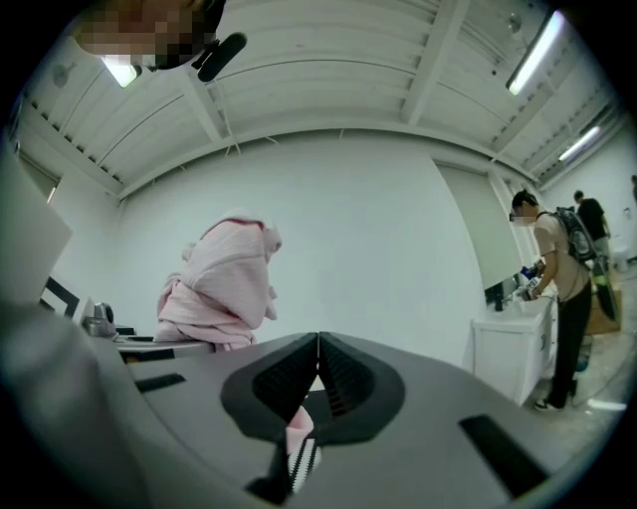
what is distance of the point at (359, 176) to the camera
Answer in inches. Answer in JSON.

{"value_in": 41.5}

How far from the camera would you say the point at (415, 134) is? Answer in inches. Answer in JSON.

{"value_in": 48.7}

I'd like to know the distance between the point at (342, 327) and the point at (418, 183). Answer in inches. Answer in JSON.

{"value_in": 50.0}

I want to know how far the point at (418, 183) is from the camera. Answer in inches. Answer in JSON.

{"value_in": 41.7}

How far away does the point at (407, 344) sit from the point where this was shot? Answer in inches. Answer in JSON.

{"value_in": 30.1}

